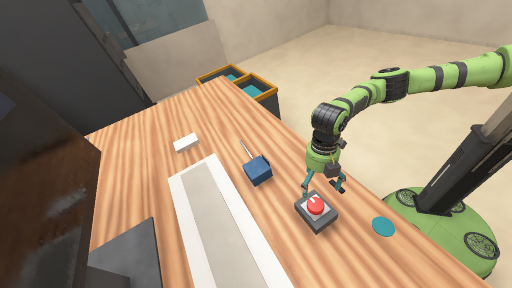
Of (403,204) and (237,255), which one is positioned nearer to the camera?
(237,255)

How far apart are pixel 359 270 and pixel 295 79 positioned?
297.7 cm

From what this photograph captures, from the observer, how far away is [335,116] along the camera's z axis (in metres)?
0.385

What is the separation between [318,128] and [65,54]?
2.671m

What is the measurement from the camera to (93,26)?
2.066 meters

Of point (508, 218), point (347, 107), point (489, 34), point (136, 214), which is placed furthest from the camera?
point (489, 34)

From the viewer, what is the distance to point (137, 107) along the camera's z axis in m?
2.464

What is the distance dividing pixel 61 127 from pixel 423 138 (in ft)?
8.646

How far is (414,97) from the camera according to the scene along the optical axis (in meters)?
2.248

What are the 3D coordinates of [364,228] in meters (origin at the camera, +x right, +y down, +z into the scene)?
(0.371, 0.289, 0.634)

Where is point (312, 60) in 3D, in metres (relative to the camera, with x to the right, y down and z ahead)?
(1.063, -1.570, 3.488)

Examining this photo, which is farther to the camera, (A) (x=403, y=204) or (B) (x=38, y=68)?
(B) (x=38, y=68)

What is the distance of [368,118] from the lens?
2.160 m

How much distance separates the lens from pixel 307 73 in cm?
318.4

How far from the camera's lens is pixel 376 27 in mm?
3796

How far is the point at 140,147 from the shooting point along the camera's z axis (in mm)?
1222

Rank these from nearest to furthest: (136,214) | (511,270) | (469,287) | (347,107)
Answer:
(347,107), (469,287), (136,214), (511,270)

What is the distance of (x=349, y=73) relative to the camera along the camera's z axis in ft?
9.562

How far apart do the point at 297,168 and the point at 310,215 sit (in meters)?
0.254

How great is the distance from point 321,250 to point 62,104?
2.902 m

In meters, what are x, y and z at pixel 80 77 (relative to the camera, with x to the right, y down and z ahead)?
(-1.915, -0.726, 2.024)

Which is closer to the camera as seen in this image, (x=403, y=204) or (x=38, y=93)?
(x=403, y=204)

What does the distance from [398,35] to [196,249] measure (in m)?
4.706
